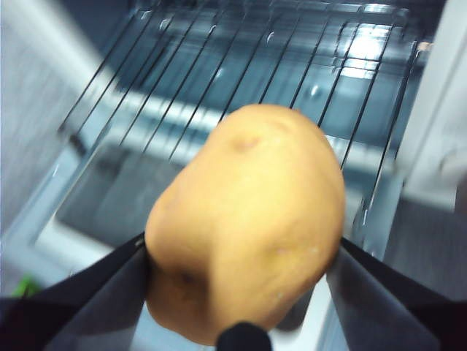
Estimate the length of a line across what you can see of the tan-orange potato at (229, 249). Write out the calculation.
Real size ≈ 8.1 cm
Edge pixels: (167, 327), (322, 134)
Apparent size = √((322 - 167)² + (327 - 134)²) = 248 px
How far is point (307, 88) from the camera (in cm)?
30.1
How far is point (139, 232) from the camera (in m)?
0.30
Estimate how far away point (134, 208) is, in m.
0.31
